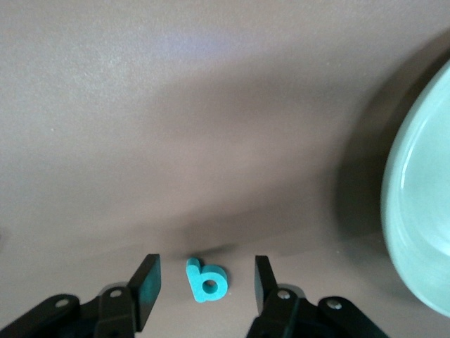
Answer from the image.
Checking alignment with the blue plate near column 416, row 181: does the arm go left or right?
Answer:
Right for the blue plate near column 416, row 181.
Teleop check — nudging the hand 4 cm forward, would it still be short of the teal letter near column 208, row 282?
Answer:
no
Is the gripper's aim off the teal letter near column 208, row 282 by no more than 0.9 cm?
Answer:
no
